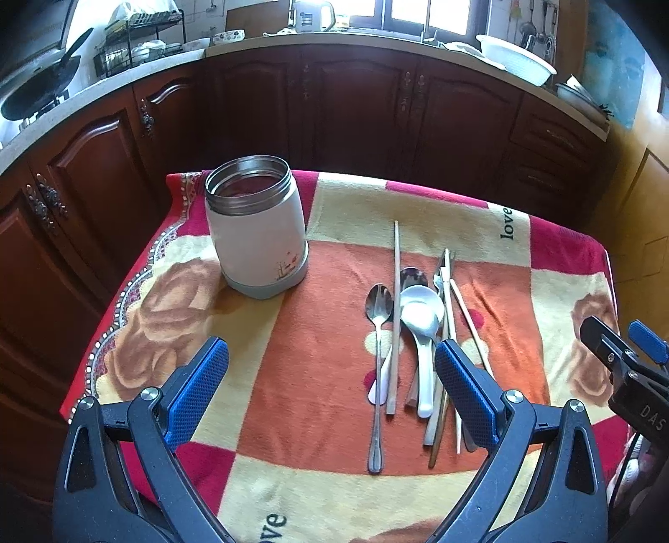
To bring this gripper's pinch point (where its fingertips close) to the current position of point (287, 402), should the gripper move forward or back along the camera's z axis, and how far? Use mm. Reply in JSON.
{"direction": "forward", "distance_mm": 83}

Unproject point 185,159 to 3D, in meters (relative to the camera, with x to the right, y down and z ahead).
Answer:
(-0.578, -0.455, 0.836)

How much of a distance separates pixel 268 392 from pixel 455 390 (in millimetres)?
181

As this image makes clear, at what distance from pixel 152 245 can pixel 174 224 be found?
0.179 ft

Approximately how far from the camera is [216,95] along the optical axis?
0.803m

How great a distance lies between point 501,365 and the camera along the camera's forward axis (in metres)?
0.233

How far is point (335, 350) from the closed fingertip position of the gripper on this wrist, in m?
0.126

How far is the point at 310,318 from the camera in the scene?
0.891 ft

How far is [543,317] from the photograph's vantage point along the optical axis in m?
0.271

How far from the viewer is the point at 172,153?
2.445 feet

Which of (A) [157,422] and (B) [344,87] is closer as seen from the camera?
(A) [157,422]

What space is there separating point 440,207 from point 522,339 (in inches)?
8.34

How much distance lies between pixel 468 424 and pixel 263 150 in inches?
45.82

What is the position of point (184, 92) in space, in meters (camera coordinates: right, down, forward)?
(-0.553, -0.687, 0.676)

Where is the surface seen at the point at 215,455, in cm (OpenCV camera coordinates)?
(-10.4, 16.4, 17.3)

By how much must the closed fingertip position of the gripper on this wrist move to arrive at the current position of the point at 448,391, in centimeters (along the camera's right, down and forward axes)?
(5.0, 1.5, -3.7)

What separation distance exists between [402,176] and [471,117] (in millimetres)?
391

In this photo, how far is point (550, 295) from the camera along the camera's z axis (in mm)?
289

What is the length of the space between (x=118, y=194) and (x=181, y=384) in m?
0.797

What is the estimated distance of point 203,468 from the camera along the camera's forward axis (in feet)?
0.532

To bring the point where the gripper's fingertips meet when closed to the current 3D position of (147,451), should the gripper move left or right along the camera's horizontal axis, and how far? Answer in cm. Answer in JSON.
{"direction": "left", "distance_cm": 4.8}

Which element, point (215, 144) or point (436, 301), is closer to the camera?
point (436, 301)

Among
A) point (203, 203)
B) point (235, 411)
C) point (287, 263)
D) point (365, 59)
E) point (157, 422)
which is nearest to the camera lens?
point (157, 422)

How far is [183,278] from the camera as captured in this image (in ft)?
0.981

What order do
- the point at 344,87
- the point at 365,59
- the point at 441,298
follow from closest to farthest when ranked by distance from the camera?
the point at 441,298, the point at 365,59, the point at 344,87

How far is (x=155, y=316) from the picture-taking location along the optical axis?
0.859ft

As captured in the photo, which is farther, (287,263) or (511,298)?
(511,298)
